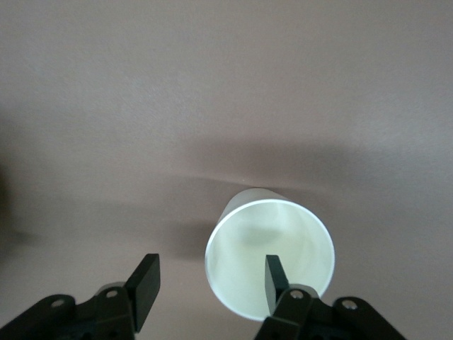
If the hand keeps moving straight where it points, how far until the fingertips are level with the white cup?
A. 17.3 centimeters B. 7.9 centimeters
B. 7.9 centimeters

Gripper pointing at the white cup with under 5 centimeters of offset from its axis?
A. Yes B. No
A. Yes

